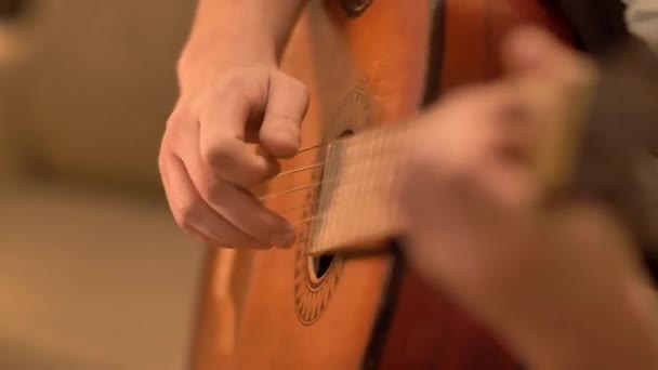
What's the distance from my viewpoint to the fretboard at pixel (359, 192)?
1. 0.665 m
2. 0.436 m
1
